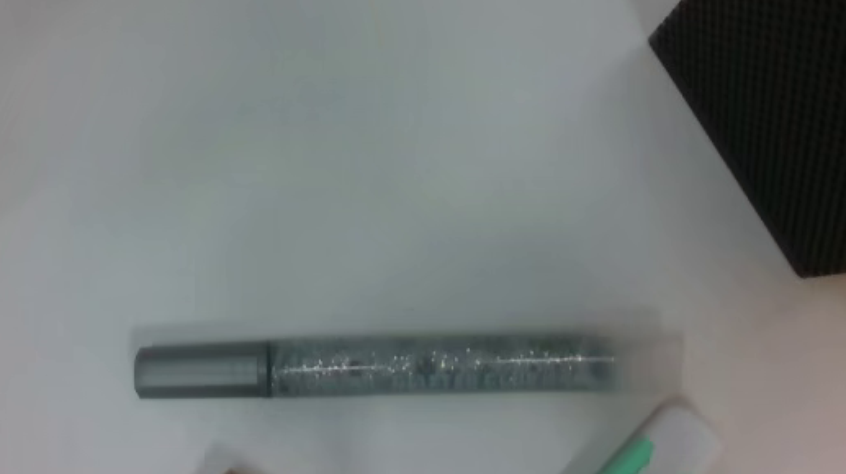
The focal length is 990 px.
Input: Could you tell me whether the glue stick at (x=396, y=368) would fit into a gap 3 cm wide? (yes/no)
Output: yes
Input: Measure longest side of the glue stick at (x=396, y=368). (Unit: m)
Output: 0.132 m
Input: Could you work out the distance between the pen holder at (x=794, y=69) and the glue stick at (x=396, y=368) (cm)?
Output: 10.8 cm
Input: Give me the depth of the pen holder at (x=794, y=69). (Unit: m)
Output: 0.195 m
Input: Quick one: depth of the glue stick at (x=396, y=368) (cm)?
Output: 23.6 cm
